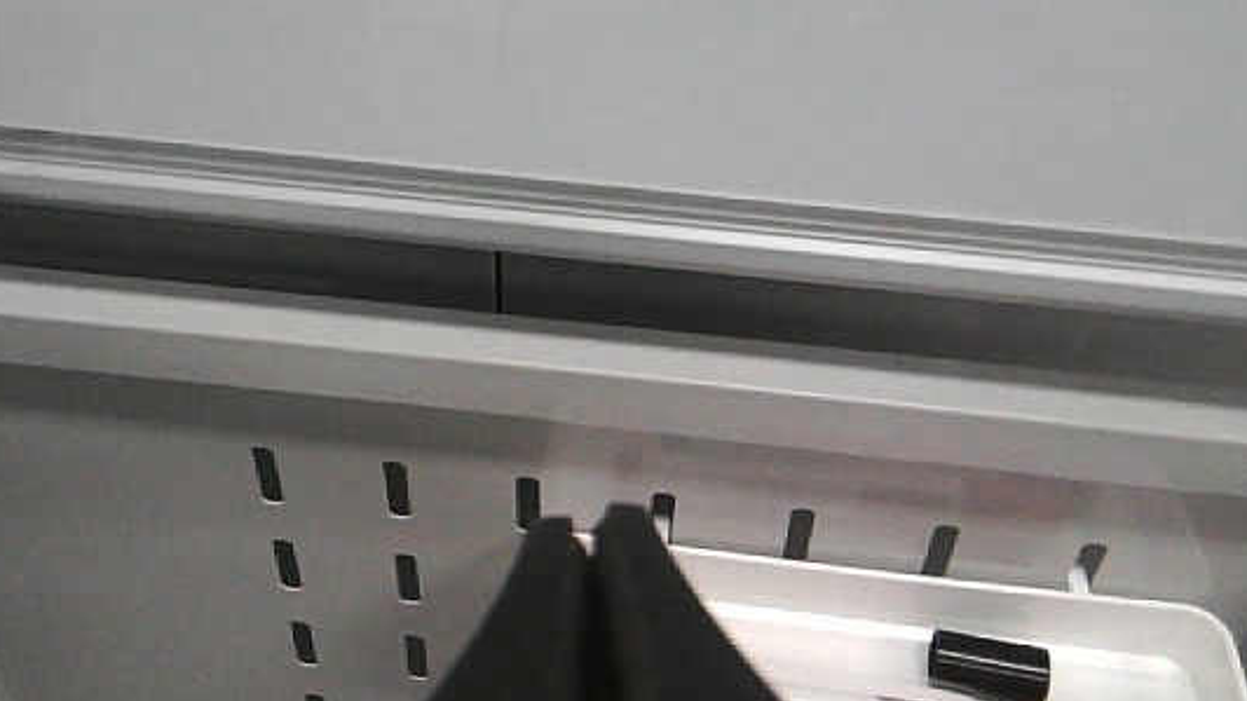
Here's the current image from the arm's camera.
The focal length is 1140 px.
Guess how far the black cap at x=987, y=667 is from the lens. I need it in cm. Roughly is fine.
34 cm
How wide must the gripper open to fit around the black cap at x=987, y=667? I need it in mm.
18 mm
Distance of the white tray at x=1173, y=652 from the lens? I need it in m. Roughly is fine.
0.34 m
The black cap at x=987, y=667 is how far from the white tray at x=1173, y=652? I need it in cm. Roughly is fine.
6 cm
